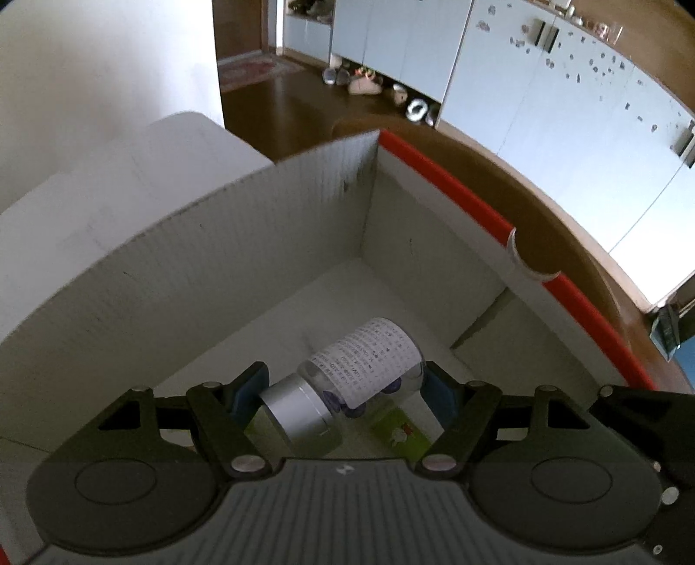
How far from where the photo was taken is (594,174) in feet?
3.685

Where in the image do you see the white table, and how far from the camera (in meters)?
(109, 187), 0.263 meters

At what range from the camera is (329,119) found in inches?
66.73

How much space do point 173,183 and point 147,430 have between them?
0.898ft

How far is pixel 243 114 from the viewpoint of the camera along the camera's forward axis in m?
1.661

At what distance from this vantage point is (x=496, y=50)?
111.7 centimetres

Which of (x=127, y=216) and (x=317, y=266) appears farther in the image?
(x=127, y=216)

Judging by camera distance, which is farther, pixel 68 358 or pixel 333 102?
pixel 333 102

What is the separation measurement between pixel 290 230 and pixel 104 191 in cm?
24.7

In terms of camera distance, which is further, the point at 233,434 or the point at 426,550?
the point at 233,434

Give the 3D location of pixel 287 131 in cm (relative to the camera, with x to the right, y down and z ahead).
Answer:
(-31.0, -84.9, 159.4)

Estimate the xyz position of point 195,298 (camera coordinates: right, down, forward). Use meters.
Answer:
(-0.078, 0.005, 0.157)

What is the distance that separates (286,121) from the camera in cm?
165.0

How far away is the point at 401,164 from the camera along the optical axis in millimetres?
149

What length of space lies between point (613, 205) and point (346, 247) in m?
1.619

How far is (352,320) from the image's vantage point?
8.35 inches

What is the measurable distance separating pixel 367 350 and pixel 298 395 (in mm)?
32

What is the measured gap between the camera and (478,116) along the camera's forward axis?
4.744 ft

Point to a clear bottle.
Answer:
(356, 370)
